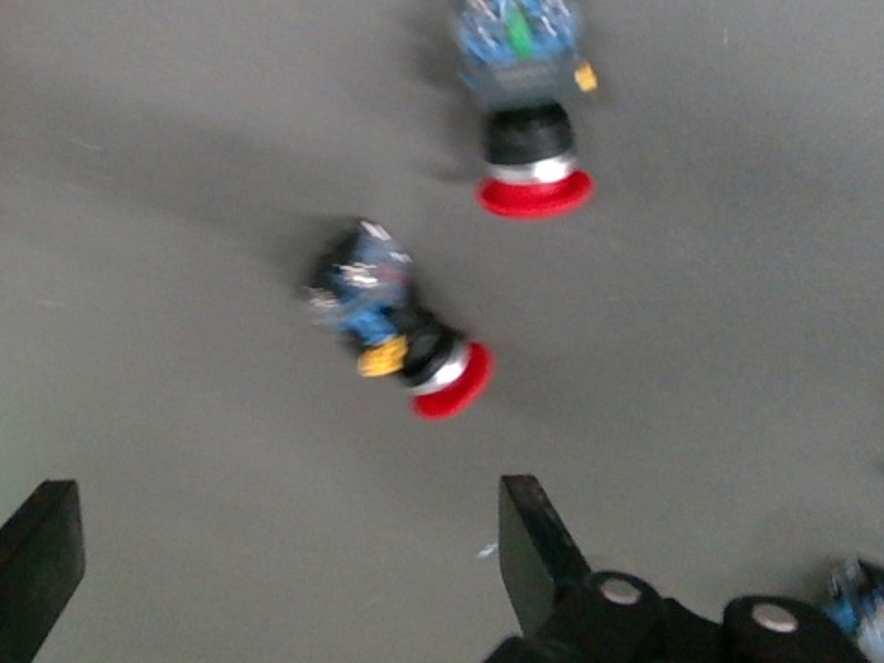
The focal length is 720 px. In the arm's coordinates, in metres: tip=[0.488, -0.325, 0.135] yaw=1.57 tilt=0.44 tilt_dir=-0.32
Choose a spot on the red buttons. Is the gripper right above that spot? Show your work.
Red buttons: at (397, 320)
Going straight down, the gripper lands at: (355, 268)
Error right in the picture ~ 0.017 m
Error up in the picture ~ -0.019 m
Picture right, in the arm's axes = (cos(yaw), sin(yaw)) = (cos(1.57), sin(1.57)) = (0.001, 1.000)
Picture up, in the arm's axes = (-sin(yaw), cos(yaw)) = (-1.000, 0.001)
Move = error right * picture right + error up * picture up = 0.017 * (0.001, 1.000) + (-0.019) * (-1.000, 0.001) = (0.019, 0.017) m
Goal = tip + move = (0.488, -0.325) + (0.019, 0.017) = (0.507, -0.308) m
Distance to move = sqrt(0.019**2 + 0.017**2) = 0.025 m
Lined up (within 0.02 m)? 0.025 >= 0.02, so no
